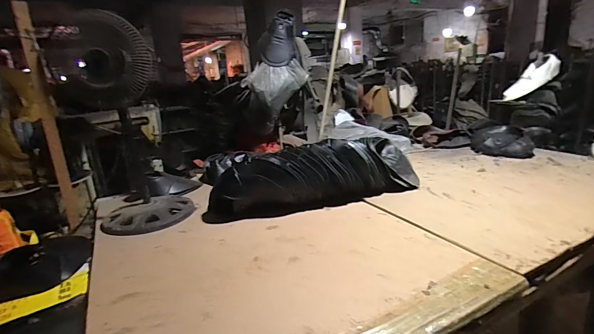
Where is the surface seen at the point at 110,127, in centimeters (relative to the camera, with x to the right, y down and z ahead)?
(-73.9, -15.8, 133.1)

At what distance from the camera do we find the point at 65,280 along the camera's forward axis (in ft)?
2.760

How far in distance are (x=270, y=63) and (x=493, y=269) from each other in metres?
1.287

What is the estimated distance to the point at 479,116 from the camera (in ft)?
7.934

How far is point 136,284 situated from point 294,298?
375 mm

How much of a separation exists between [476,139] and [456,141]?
0.375 ft

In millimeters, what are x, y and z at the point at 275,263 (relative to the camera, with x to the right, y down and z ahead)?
(-55, 242, 842)

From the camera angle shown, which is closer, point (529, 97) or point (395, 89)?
point (529, 97)

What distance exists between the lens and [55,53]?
99.1cm

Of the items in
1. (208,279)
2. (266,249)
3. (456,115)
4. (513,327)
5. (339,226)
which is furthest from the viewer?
(456,115)

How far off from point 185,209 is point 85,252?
325mm

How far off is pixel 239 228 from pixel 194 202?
0.297 meters

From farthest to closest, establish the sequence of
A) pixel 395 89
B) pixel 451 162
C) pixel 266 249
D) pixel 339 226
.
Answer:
pixel 395 89, pixel 451 162, pixel 339 226, pixel 266 249

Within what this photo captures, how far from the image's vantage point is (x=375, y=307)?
2.167 ft

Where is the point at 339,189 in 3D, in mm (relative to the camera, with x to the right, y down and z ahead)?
(144, 76, 1136)

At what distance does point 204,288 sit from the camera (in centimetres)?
75.0

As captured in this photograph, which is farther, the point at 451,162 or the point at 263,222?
the point at 451,162

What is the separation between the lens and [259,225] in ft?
3.474

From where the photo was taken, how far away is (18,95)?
1821 millimetres

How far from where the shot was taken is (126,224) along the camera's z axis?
1088mm

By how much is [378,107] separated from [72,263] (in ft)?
5.978

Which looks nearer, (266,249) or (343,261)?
(343,261)

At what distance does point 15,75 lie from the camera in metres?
1.774
